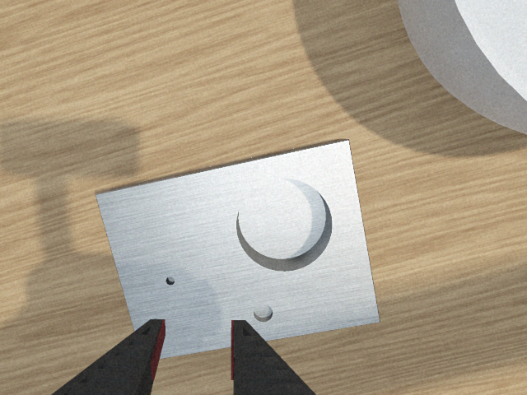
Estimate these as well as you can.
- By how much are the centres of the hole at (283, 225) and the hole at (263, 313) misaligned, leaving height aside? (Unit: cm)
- 4.7 cm
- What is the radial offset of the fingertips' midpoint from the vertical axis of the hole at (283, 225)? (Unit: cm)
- 4.3 cm
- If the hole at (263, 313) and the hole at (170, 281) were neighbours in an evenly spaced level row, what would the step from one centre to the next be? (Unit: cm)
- 5.0 cm
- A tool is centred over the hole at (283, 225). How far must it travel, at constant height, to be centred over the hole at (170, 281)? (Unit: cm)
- 6.4 cm
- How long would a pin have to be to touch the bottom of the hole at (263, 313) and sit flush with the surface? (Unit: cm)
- 0.4 cm
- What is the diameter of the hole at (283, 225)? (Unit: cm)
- 4.7 cm
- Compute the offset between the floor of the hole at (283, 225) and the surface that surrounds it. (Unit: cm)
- 1.8 cm
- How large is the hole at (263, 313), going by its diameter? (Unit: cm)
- 1.0 cm
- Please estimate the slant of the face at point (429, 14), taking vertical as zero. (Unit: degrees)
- 4 degrees
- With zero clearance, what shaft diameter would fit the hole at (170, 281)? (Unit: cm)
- 0.4 cm
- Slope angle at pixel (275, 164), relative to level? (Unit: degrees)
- 0 degrees
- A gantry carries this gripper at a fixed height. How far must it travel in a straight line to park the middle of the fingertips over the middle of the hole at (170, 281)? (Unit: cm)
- 2.4 cm
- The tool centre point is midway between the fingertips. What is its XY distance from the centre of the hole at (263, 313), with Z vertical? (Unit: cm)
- 3.1 cm
